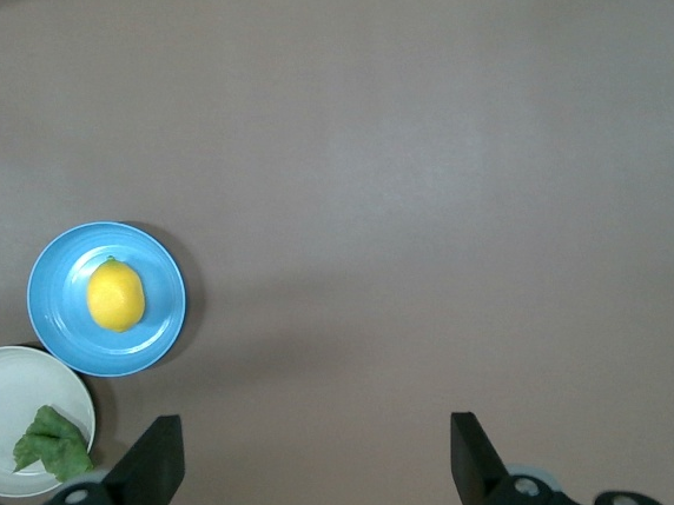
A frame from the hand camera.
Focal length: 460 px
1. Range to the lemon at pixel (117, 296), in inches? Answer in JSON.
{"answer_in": 21.2}
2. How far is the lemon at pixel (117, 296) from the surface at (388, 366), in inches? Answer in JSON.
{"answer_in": 13.7}
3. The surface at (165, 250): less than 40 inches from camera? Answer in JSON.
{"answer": true}
